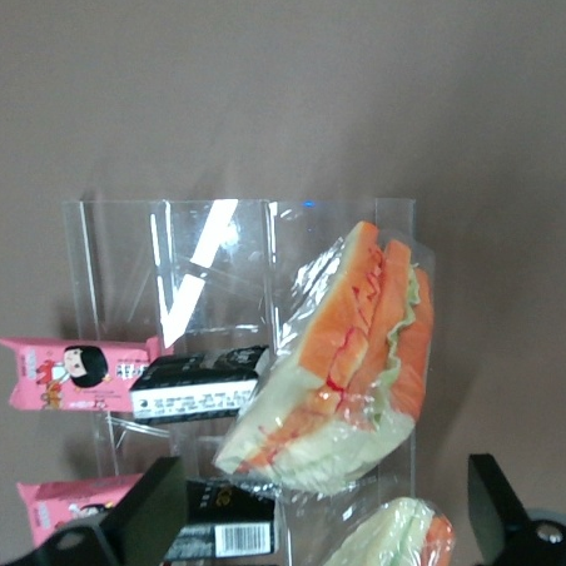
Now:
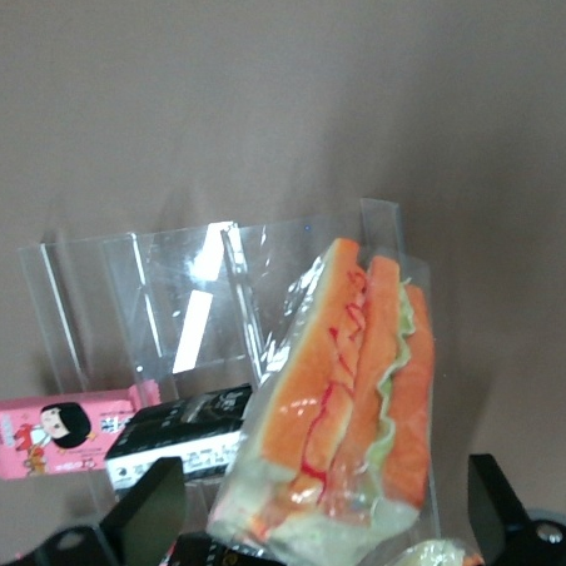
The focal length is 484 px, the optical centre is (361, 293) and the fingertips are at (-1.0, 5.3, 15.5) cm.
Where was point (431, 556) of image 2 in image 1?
[405, 509]
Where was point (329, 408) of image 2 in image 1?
[350, 343]
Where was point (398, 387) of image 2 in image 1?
[404, 339]
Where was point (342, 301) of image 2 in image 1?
[363, 268]
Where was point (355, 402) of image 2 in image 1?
[369, 344]
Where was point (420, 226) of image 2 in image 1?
[426, 230]
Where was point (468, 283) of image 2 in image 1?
[463, 288]
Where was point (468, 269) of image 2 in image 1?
[464, 276]
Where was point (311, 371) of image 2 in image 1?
[337, 314]
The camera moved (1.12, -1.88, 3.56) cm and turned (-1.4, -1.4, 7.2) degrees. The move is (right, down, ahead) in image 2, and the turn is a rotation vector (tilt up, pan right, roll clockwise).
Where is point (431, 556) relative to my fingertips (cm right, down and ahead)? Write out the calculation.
Match in image 1: (405, 509)
Lens distortion: small
Without the rotation = (405, 509) rotated by (1.4, 1.4, -7.2) degrees = (442, 488)
Parallax in y = 488 - 556 = -68 px
Pixels from centre = 488 - 293 = 195 px
Depth = (focal length × move down - pixels from centre × move ahead) / parallax = (484 × (-1.88) - 195 × 3.56) / (-68) = (-909.92 - 694.2) / (-68) = -1604.12 / (-68) = 23.6 cm
Right of the camera = (x - centre x) × depth / focal length = (431 - 361) × 23.6 / 484 = 3.4 cm
Down from the camera = (y - centre y) × depth / focal length = (556 - 293) × 23.6 / 484 = 12.8 cm
Offset = (right, down, depth) - fingertips = (3.4, 12.8, 23.6) - (-1.0, 5.3, 15.5) = (4.4, 7.5, 8.1) cm
Between the fingers? no
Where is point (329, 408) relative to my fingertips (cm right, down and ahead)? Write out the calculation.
Match in image 1: (350, 343)
Lens distortion: small
Without the rotation = (350, 343) rotated by (1.4, 1.4, -7.2) degrees = (367, 331)
Parallax in y = 331 - 408 = -77 px
Pixels from centre = 331 - 293 = 38 px
Depth = (focal length × move down - pixels from centre × move ahead) / parallax = (484 × (-1.88) - 38 × 3.56) / (-77) = (-909.92 - 135.28) / (-77) = -1045.2 / (-77) = 13.6 cm
Right of the camera = (x - centre x) × depth / focal length = (329 - 361) × 13.6 / 484 = -0.9 cm
Down from the camera = (y - centre y) × depth / focal length = (408 - 293) × 13.6 / 484 = 3.2 cm
Offset = (right, down, depth) - fingertips = (-0.9, 3.2, 13.6) - (-1.0, 5.3, 15.5) = (0.1, -2.1, -1.9) cm
Between the fingers? no
